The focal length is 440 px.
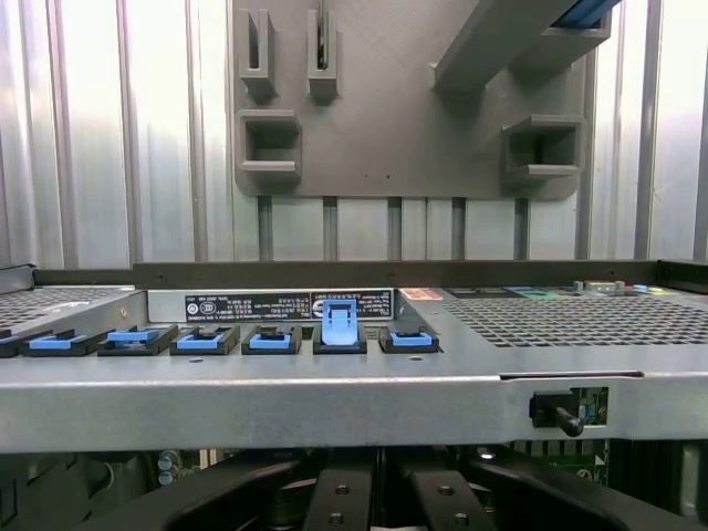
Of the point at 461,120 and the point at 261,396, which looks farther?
the point at 461,120

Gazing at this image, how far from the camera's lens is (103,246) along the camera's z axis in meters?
0.264

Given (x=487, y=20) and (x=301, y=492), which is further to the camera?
(x=487, y=20)

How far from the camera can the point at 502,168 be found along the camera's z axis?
263 millimetres

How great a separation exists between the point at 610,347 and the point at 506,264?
0.430ft

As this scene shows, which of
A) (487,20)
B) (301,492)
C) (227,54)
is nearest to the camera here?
(301,492)

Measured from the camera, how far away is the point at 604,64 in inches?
10.50

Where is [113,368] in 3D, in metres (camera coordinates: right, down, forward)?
(-0.061, 0.025, 0.110)

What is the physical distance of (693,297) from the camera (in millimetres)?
222

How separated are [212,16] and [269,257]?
5.74 inches

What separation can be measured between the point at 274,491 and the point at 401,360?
1.77 inches

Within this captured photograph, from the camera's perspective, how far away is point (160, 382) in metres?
0.101

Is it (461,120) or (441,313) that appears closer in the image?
(441,313)

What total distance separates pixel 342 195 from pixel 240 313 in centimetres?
9.3

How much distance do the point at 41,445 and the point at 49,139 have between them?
225 millimetres

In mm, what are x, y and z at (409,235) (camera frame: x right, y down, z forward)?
(35, -22, 271)

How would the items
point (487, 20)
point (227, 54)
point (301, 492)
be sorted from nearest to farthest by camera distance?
point (301, 492)
point (487, 20)
point (227, 54)

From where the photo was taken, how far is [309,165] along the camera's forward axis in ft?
0.852

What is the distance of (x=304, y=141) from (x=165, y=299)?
0.123 metres

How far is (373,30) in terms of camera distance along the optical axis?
253mm

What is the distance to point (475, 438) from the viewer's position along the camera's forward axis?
105 millimetres

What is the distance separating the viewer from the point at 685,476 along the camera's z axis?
0.880 ft

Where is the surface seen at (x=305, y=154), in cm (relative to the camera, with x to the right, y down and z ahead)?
(-2.8, -6.9, 25.9)
